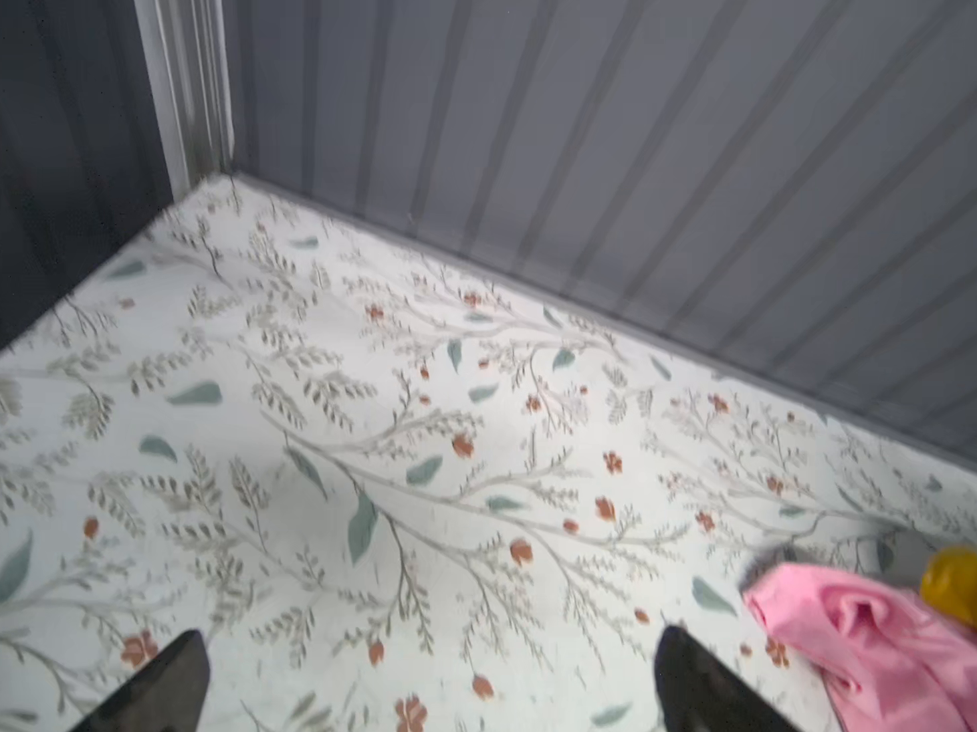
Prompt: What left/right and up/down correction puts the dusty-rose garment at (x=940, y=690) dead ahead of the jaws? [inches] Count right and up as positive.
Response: [11.2, -6.3]

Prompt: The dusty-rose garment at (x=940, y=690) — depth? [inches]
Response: 9.8

